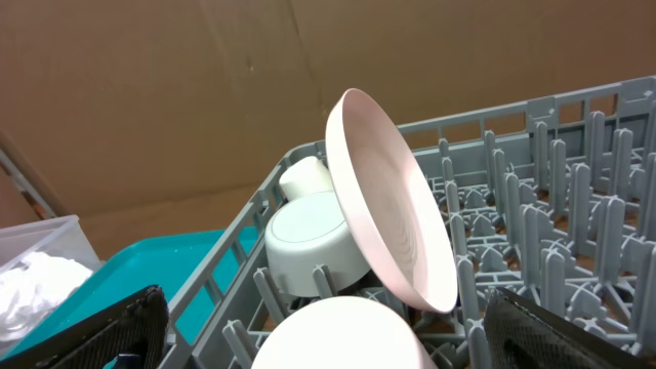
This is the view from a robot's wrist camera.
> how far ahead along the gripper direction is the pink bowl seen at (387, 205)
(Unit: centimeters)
approx. 18.7 cm
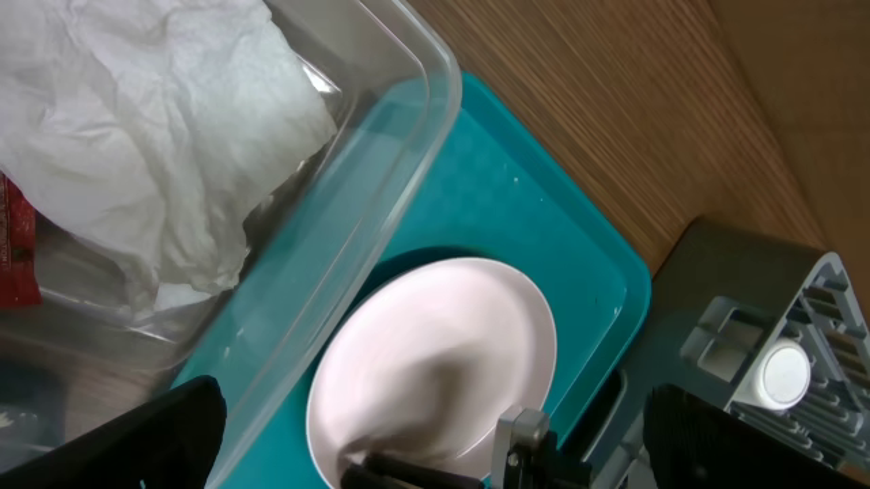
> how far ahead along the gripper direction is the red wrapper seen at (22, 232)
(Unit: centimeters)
approx. 7.8 cm
